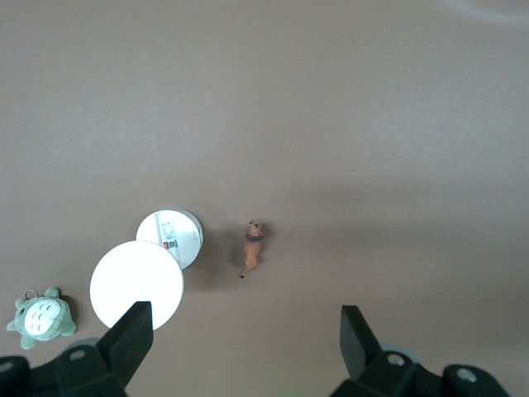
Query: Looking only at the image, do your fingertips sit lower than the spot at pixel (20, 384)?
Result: no
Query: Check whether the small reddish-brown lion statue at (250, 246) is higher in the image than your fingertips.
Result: yes
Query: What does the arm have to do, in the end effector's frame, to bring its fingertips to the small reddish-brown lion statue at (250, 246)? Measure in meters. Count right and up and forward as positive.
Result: (-0.019, -0.051, 0.402)
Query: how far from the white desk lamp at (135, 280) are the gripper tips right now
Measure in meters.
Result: 0.293
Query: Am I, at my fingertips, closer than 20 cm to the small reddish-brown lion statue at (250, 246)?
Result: no
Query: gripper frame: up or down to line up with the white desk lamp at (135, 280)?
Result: down
